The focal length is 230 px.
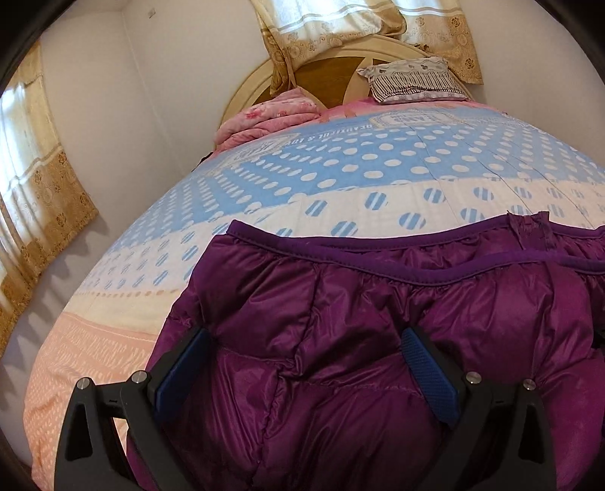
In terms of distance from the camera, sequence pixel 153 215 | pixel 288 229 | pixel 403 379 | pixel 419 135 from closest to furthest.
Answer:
pixel 403 379 → pixel 288 229 → pixel 419 135 → pixel 153 215

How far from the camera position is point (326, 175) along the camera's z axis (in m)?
0.364

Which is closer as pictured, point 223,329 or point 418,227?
point 223,329

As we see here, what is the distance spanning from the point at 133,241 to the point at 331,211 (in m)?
0.519

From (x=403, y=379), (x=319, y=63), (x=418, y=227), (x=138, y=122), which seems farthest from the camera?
(x=138, y=122)

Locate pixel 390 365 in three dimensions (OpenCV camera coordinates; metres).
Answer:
(0.039, 0.048, 0.092)

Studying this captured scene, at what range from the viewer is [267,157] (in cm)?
59.4

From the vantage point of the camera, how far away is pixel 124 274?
35.2 cm

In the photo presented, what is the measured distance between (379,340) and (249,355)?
2.36 inches

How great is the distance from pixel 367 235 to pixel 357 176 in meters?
0.151

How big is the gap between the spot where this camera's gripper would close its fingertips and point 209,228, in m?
0.276

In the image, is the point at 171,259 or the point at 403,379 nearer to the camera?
the point at 403,379

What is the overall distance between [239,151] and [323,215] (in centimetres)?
77.7

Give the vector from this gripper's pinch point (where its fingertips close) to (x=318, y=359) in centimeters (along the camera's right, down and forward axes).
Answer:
(0.6, 0.8, -3.9)

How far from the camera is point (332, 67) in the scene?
107.0cm

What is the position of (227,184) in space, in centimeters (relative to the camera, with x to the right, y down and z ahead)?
(-18.4, -18.0, 51.7)

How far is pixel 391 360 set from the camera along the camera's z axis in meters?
0.093

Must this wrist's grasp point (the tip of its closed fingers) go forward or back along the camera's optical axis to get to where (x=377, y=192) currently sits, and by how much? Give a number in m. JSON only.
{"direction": "forward", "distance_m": 0.146}

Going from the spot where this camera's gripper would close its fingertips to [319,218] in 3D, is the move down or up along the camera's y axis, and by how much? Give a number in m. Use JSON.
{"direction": "up", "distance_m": 0.082}

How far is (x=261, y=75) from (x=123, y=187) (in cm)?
123.7

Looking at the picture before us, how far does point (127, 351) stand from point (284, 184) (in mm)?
349

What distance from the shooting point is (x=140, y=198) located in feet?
4.553

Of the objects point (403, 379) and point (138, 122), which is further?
point (138, 122)

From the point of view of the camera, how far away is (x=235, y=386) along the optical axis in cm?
9.1

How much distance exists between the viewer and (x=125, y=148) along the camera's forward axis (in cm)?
120.0

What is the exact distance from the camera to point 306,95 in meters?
1.211

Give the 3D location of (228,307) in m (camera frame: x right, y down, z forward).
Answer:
(-0.035, 0.023, 0.103)
